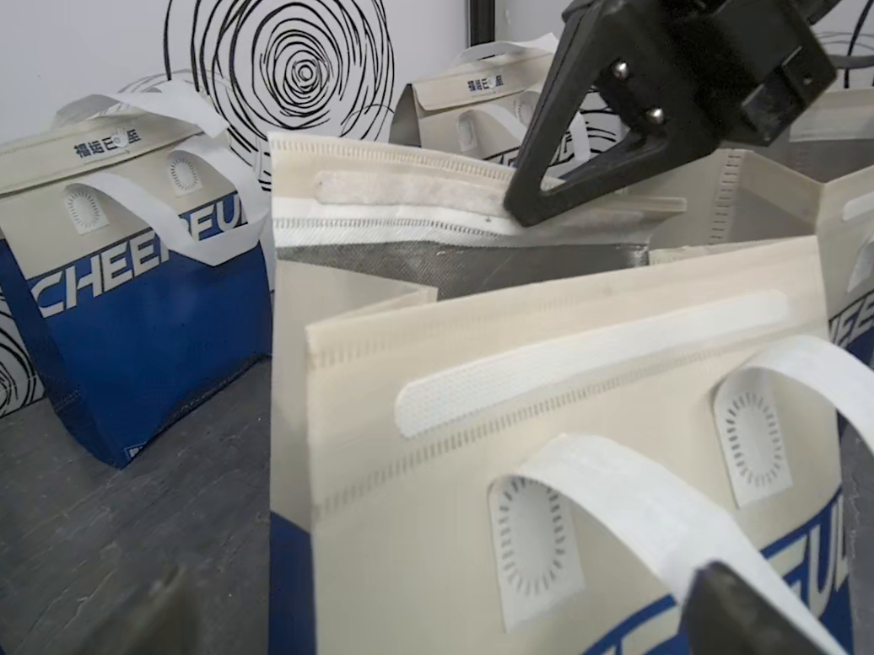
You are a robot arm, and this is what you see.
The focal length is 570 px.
The distance from the gripper fingertips to the takeout bag at pixel [626, 422] is what, in cm? Answer in JSON. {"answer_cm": 7.1}
